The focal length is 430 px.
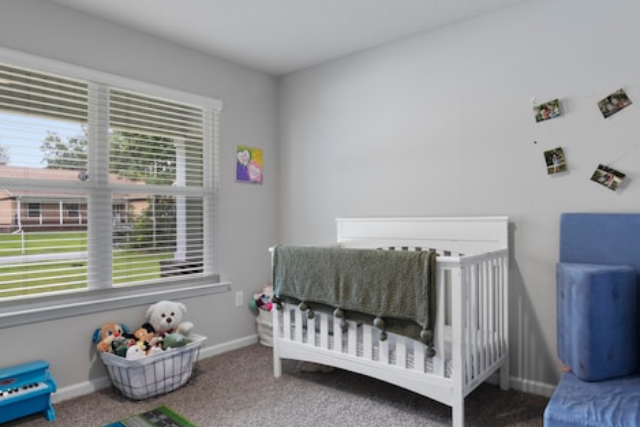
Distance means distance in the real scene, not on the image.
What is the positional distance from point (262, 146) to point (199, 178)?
2.11 feet

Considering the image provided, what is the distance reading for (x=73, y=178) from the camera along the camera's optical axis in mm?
2509

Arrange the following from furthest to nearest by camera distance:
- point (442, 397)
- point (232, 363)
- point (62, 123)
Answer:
point (232, 363) > point (62, 123) > point (442, 397)

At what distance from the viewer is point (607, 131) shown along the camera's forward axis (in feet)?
6.98

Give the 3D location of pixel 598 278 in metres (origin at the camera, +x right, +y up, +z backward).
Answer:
(1.20, -0.28, -1.83)

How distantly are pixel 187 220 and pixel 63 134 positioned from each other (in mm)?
933

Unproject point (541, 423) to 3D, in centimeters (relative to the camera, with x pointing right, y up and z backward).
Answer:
(105, -100, -202)

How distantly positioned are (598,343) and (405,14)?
2.00 m

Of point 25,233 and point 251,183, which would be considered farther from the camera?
point 251,183

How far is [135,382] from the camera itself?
2364 mm

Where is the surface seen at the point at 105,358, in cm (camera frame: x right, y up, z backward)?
(-119, -81, -243)

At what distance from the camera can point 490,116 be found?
251cm

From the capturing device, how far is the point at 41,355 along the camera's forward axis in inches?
92.4

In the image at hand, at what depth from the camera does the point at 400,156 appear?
9.52ft

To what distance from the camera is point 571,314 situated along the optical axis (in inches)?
74.6

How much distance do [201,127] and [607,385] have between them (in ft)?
9.21

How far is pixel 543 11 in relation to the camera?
2319 mm

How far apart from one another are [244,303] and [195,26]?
78.6 inches

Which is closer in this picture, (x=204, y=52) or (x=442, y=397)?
(x=442, y=397)

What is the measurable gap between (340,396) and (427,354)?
66 cm

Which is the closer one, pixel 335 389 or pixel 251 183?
pixel 335 389

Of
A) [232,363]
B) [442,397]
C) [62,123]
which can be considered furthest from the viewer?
[232,363]

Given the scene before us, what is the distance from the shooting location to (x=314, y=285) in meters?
2.41
